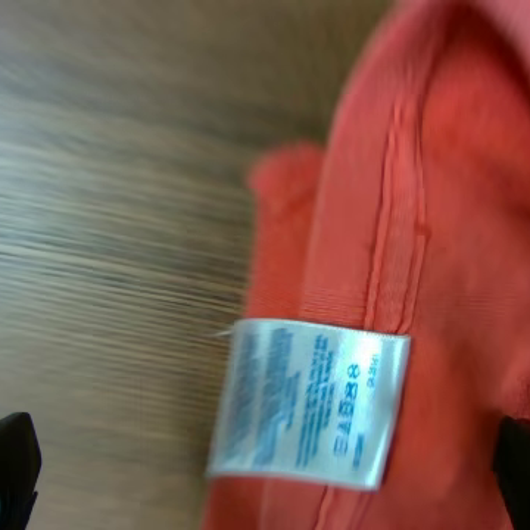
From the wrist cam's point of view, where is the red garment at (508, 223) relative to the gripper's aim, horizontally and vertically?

66 millimeters to the right, 25 millimeters up

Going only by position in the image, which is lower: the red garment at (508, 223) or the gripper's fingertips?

the gripper's fingertips

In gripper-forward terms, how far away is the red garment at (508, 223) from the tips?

58 millimeters

